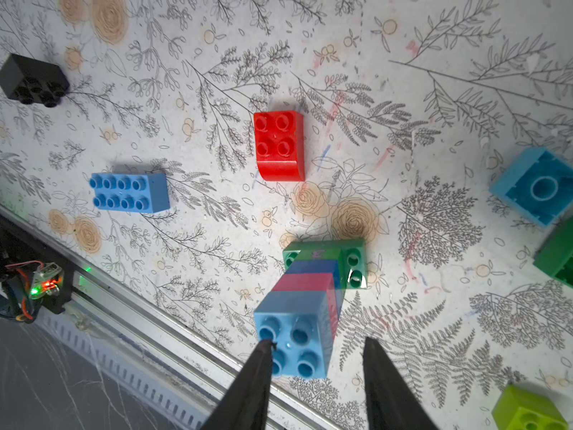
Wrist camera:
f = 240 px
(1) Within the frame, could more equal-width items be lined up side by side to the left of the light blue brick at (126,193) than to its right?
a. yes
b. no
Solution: b
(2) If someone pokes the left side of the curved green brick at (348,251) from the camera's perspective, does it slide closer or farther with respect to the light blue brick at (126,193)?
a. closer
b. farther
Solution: b
